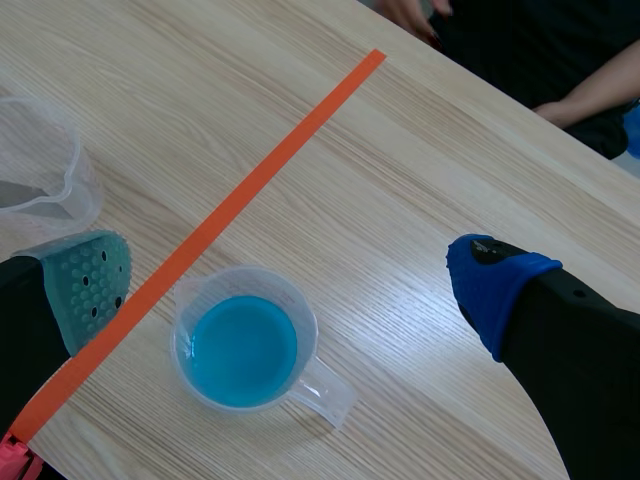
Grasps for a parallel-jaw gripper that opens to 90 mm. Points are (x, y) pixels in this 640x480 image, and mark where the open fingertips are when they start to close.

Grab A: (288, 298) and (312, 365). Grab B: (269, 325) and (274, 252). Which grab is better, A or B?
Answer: B

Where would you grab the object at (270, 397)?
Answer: [[274, 268], [301, 382]]

